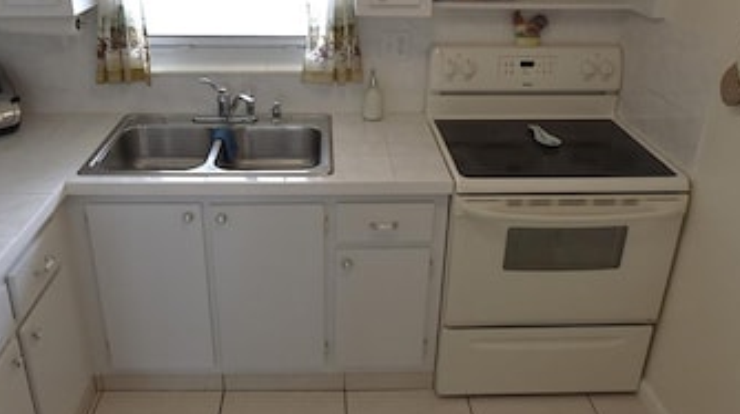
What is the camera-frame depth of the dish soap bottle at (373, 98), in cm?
252.3
